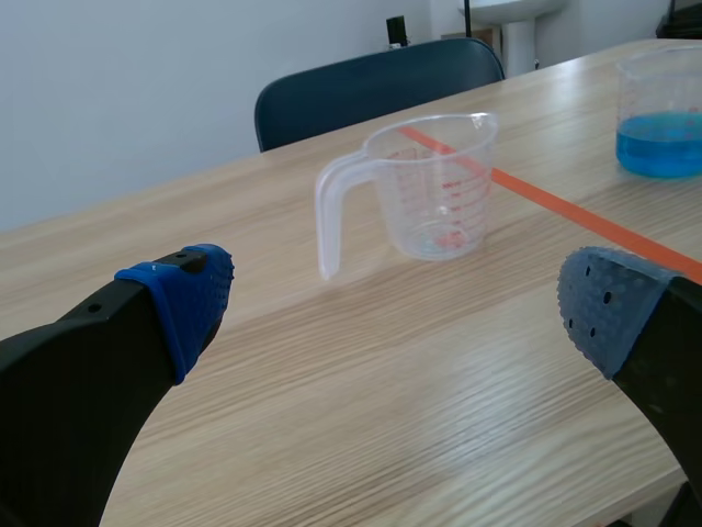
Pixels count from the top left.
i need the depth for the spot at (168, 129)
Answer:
57.4 inches.
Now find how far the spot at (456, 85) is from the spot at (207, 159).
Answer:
43.3 inches.
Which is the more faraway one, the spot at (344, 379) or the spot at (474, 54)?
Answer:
The spot at (474, 54).
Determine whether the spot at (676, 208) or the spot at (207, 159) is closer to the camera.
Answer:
The spot at (676, 208).
